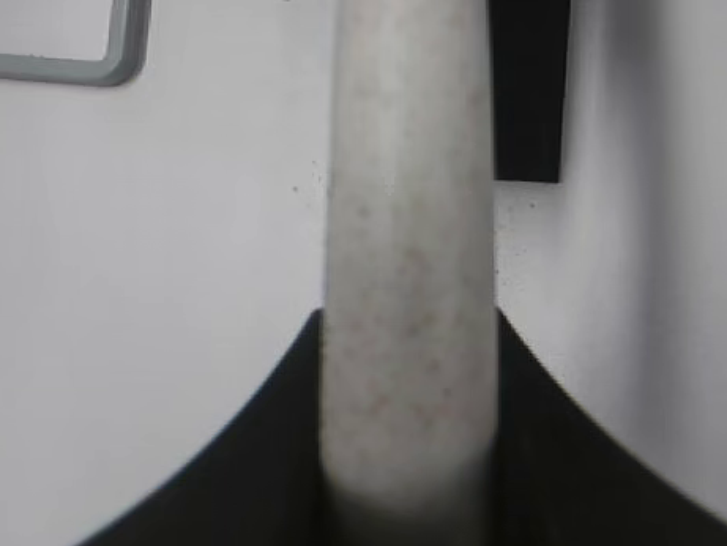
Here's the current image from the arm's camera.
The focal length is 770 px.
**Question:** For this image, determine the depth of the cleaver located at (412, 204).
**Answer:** 8.2 centimeters

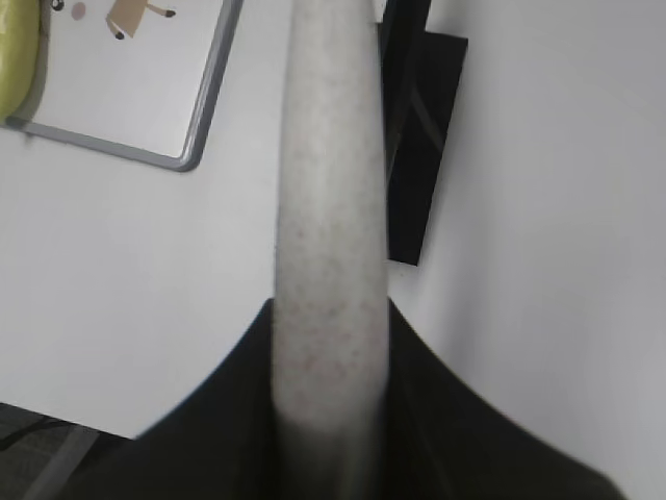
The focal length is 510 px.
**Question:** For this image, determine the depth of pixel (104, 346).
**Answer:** 36.0 centimeters

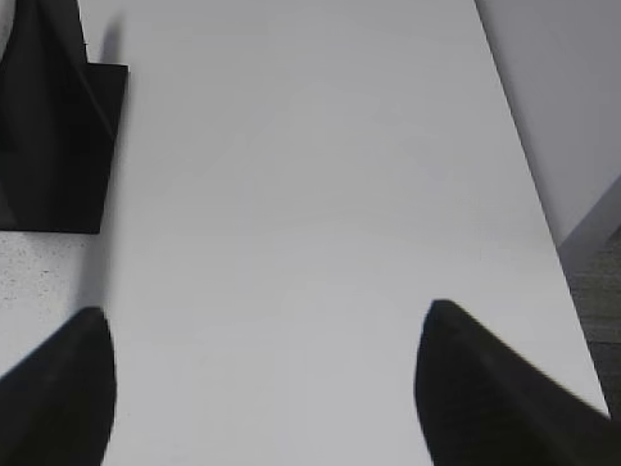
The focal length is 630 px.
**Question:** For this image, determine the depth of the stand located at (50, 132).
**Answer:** 37.6 centimeters

